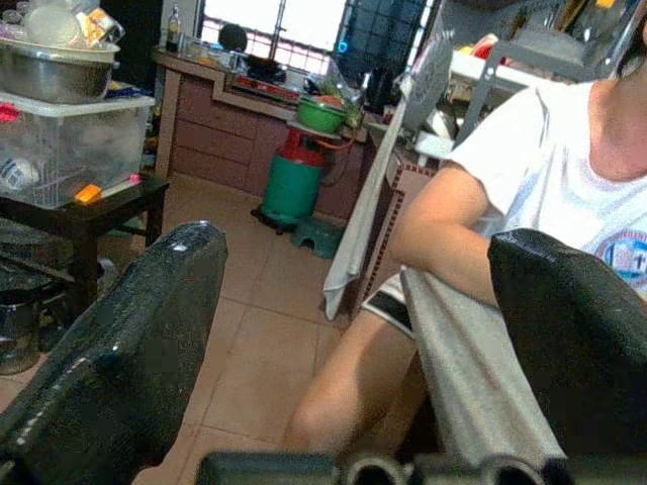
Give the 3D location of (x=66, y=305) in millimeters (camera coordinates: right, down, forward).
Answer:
(-705, 181, 1119)

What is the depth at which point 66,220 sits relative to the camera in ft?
3.177

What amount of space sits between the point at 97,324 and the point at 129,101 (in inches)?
46.98

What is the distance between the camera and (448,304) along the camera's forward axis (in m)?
0.408

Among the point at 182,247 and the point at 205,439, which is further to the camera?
the point at 205,439

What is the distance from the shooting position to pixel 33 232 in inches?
43.98

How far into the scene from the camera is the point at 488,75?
3.239 ft

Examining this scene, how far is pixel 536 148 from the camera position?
0.530 meters

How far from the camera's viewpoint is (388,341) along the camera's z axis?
714mm

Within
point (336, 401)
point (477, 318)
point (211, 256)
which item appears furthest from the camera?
point (336, 401)

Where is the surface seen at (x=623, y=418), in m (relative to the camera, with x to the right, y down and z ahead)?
(0.045, 0.027, 0.062)

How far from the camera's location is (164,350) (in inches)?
2.64

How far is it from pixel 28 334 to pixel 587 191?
1.244 metres

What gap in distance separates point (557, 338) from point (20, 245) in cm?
134.0

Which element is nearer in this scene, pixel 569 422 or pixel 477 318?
pixel 569 422

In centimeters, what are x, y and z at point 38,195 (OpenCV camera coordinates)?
(-66.2, -10.1, 94.9)

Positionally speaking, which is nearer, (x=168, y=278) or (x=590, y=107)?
(x=168, y=278)

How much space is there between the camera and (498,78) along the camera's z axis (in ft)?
3.302

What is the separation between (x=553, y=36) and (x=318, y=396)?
1.153 metres

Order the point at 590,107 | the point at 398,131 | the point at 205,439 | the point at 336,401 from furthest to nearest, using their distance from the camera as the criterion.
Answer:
the point at 398,131
the point at 205,439
the point at 336,401
the point at 590,107

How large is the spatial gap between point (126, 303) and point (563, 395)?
0.078 meters

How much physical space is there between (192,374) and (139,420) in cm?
1.8

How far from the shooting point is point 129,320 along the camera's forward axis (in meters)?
0.061
